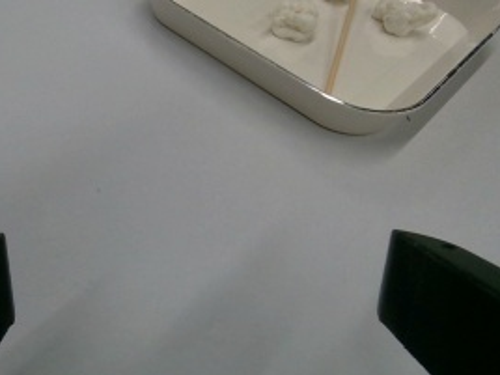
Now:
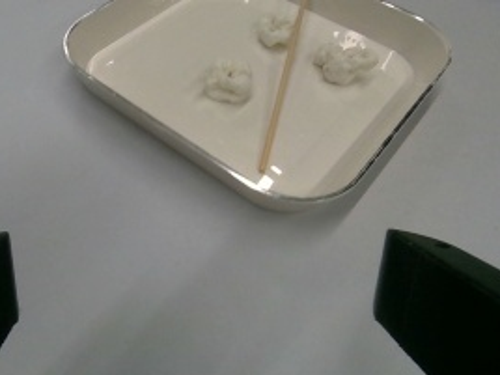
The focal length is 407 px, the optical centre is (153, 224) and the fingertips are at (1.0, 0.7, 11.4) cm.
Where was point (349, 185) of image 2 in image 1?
[417, 104]
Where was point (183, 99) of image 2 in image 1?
[251, 34]
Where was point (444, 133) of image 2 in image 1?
[499, 84]
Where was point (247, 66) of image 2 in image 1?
[313, 7]
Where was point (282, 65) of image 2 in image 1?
[343, 15]
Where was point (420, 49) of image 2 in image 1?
[475, 11]
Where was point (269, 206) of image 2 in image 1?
[335, 124]
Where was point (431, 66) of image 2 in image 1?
[488, 23]
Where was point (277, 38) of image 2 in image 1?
out of view
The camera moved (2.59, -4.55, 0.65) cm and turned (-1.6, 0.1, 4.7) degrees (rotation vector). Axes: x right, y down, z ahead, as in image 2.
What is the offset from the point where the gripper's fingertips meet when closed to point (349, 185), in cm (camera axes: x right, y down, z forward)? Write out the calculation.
Match in image 1: (417, 104)
Lens distortion: small
Corrected for the turn = (417, 104) rotated by (1.6, -0.1, -4.7) degrees = (407, 70)
Disparity in y = 70 − 185 = -115 px
Pixels from centre = 70 − 224 = -154 px
Depth = (focal length × move down − pixels from centre × move ahead) / disparity = (407 × (-4.55) − (-154) × 0.65) / (-115) = (-1851.85 − (-100.1)) / (-115) = -1751.75 / (-115) = 15.2 cm
Right of the camera = (x − centre x) × depth / focal length = (349 − 153) × 15.2 / 407 = 7.3 cm
Down from the camera = (y − centre y) × depth / focal length = (185 − 224) × 15.2 / 407 = -1.5 cm
Offset = (right, down, depth) − fingertips = (7.3, -1.5, 15.2) − (1.0, 0.7, 11.4) = (6.3, -2.2, 3.8) cm
Between the fingers? no
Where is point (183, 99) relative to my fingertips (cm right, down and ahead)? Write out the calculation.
Match in image 1: (251, 34)
Lens distortion: small
Corrected for the turn = (251, 34) rotated by (1.6, -0.1, -4.7) degrees = (235, 13)
Disparity in y = 13 − 99 = -86 px
Pixels from centre = 13 − 224 = -211 px
Depth = (focal length × move down − pixels from centre × move ahead) / disparity = (407 × (-4.55) − (-211) × 0.65) / (-86) = (-1851.85 − (-137.15)) / (-86) = -1714.7 / (-86) = 19.9 cm
Right of the camera = (x − centre x) × depth / focal length = (183 − 153) × 19.9 / 407 = 1.5 cm
Down from the camera = (y − centre y) × depth / focal length = (99 − 224) × 19.9 / 407 = -6.1 cm
Offset = (right, down, depth) − fingertips = (1.5, -6.1, 19.9) − (1.0, 0.7, 11.4) = (0.5, -6.8, 8.5) cm
Between the fingers? no
